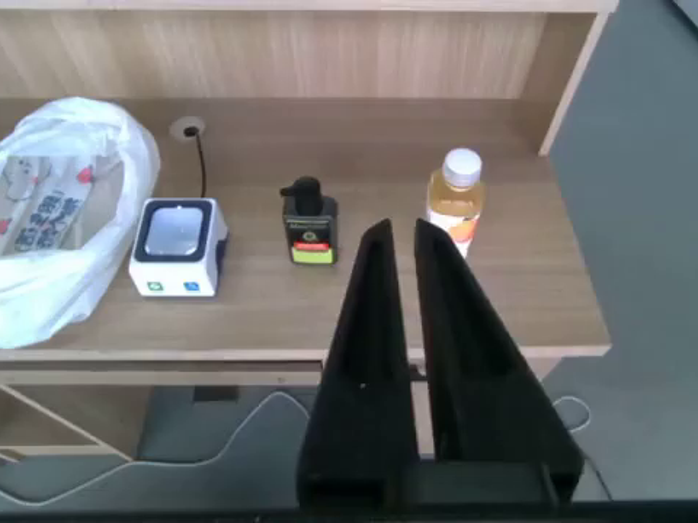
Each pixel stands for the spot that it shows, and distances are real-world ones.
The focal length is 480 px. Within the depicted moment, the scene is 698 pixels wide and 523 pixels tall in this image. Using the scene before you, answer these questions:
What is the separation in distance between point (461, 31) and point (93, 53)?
1.899ft

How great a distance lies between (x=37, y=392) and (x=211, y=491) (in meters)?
0.460

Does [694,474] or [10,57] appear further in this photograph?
[694,474]

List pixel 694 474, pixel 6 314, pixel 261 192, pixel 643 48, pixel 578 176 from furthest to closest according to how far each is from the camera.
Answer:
pixel 643 48, pixel 578 176, pixel 694 474, pixel 261 192, pixel 6 314

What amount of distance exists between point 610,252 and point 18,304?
1.624 meters

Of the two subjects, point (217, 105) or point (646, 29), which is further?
point (646, 29)

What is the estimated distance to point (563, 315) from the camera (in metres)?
0.592

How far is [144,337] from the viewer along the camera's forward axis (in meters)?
0.584

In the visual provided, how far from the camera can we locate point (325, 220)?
1.831 feet

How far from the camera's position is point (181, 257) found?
1.894 ft

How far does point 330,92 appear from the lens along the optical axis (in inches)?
32.24

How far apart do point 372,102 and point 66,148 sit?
1.562 feet

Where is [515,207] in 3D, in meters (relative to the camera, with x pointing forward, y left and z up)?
(0.692, -0.245, 0.080)

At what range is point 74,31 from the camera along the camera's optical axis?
73.1cm

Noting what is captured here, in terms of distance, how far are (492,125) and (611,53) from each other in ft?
5.831

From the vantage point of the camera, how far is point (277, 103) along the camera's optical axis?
81.1cm

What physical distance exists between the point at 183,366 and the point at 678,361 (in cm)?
140.7

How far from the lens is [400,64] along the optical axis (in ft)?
2.544

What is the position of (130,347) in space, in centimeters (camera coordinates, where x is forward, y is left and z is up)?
(57.8, 26.2, -10.4)

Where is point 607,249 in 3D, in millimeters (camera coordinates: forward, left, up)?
(1584, -873, 42)

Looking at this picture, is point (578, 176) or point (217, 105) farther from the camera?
point (578, 176)

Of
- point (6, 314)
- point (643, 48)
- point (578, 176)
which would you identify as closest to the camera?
point (6, 314)

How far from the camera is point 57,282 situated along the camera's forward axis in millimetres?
561
